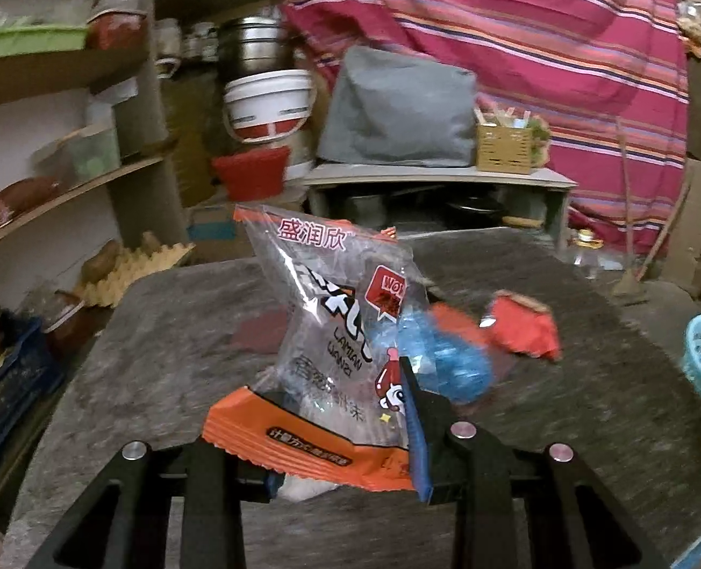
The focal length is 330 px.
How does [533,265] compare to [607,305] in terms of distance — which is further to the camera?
[533,265]

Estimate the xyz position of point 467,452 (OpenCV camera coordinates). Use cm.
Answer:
(2.8, 3.9, 6.7)

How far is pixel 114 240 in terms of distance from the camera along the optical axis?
2.551 ft

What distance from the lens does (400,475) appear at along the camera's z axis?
82 millimetres

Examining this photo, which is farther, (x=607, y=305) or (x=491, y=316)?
(x=607, y=305)

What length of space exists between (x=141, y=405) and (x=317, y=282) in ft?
0.97

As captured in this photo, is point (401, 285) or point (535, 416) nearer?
point (401, 285)

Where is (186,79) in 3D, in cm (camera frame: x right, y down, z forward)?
(-56.8, -71.6, 89.0)

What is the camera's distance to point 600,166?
104.8cm

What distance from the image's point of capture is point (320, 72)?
106.8 cm

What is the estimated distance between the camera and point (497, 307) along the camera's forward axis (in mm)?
304

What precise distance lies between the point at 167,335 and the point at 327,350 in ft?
1.23

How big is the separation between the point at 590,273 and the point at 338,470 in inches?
52.72

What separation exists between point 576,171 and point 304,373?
1.46 meters

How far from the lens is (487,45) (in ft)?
2.92

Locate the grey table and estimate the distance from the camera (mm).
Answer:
(175, 374), 322 mm

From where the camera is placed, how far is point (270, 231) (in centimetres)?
11.6

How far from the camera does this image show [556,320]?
338 millimetres
